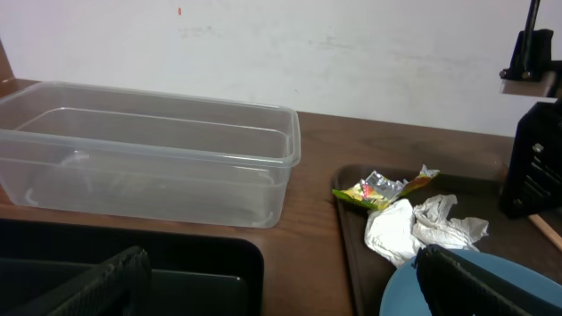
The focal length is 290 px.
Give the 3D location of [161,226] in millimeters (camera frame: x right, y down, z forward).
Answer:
(-128, 73, 309)

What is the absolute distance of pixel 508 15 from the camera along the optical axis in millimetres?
509

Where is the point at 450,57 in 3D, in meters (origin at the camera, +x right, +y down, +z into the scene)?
(0.325, -0.192, 0.549)

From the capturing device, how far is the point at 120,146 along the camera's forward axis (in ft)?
0.833

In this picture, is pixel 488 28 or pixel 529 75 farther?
pixel 488 28

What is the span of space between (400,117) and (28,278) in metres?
0.630

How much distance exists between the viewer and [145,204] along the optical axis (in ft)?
0.994

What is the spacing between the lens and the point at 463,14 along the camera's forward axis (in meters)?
0.510

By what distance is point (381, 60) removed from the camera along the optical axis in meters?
0.556

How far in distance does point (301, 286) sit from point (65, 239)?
212 millimetres

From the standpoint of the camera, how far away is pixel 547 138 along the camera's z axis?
0.626 ft

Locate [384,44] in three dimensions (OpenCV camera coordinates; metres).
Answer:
(0.193, -0.213, 0.540)

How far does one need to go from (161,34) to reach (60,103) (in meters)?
0.242

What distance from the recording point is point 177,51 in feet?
1.831

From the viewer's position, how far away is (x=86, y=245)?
252 mm

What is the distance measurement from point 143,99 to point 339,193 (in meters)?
0.276

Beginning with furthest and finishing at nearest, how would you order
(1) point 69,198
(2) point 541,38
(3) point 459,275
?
(1) point 69,198, (2) point 541,38, (3) point 459,275

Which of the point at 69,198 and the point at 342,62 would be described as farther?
the point at 342,62

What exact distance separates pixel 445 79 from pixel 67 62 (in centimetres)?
75.7

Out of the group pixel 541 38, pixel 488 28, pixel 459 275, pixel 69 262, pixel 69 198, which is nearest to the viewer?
pixel 459 275

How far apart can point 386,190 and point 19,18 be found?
2.335 feet

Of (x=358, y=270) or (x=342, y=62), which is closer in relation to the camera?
(x=358, y=270)

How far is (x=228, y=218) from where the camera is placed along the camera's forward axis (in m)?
0.313
